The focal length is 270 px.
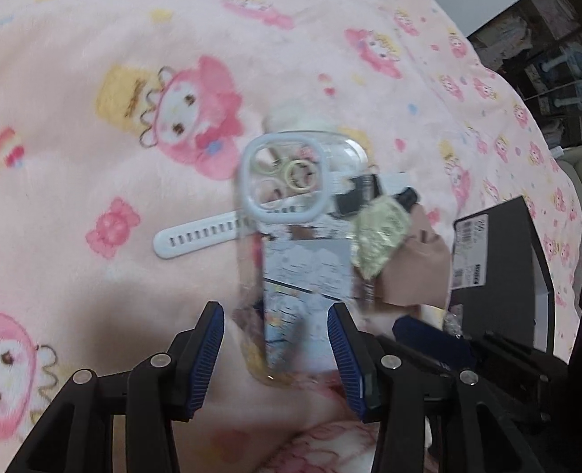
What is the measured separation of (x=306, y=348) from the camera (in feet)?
0.494

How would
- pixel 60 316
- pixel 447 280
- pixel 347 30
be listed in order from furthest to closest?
pixel 347 30, pixel 447 280, pixel 60 316

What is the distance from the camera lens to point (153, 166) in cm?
13.8

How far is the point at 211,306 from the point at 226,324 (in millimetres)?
40

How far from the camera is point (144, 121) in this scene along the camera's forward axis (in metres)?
0.136

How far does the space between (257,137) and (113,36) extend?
0.128 meters

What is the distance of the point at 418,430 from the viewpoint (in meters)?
0.048

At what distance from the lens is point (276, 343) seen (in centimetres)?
15.0

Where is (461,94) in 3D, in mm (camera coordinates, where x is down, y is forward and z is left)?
(-368, 541, -451)

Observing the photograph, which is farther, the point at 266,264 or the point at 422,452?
the point at 266,264

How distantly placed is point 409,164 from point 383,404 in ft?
0.876

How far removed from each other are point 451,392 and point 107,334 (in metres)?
0.144

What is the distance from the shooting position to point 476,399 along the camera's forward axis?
5.5 cm

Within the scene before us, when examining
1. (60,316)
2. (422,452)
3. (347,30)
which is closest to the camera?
(422,452)

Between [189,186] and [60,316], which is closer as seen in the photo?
[60,316]

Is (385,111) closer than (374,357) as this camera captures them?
No

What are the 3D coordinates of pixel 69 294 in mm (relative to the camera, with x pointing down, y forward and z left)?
(28, 98, 106)

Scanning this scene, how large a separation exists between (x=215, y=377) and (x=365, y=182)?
0.153 meters

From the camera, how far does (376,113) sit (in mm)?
265

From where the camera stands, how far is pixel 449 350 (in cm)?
13.1

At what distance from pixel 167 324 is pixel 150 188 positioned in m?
0.074

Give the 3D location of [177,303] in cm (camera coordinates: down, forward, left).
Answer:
(3.5, 13.2, 5.9)

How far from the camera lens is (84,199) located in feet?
0.368
